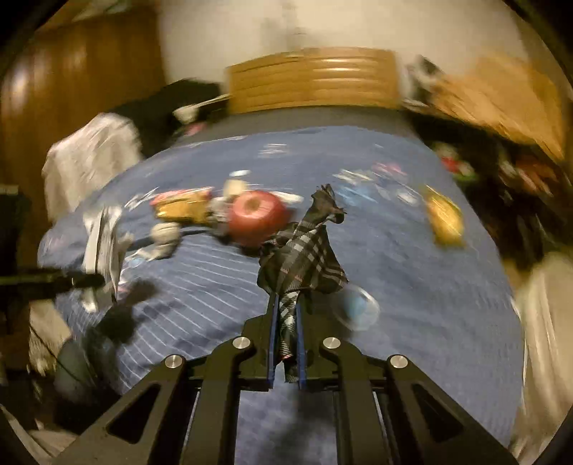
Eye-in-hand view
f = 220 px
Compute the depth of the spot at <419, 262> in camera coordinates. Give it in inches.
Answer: 8.8 in
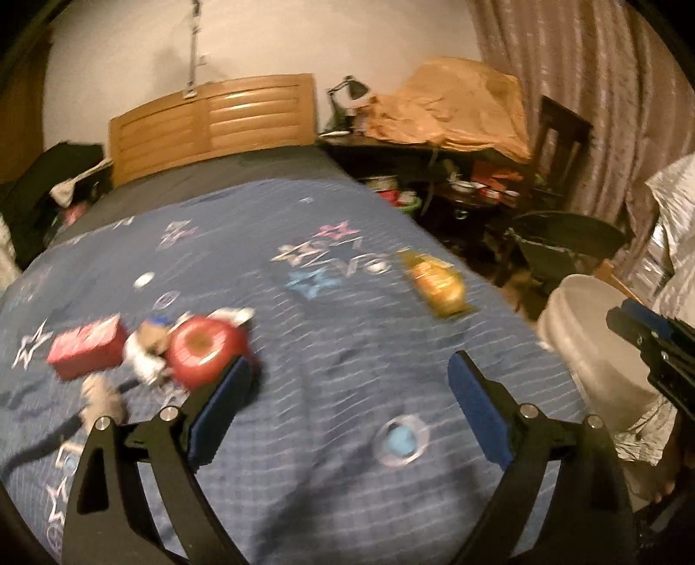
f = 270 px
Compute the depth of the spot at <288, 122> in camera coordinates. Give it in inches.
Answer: 56.6 in
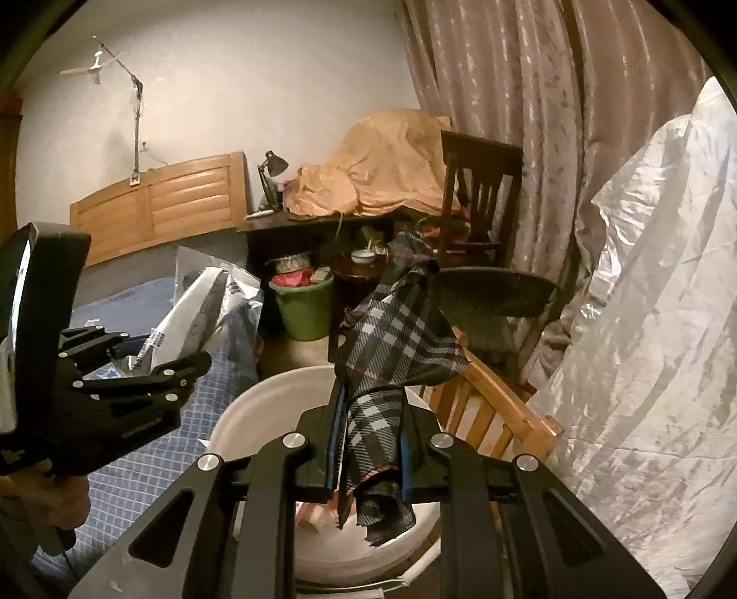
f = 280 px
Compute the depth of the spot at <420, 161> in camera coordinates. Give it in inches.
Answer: 47.3 in
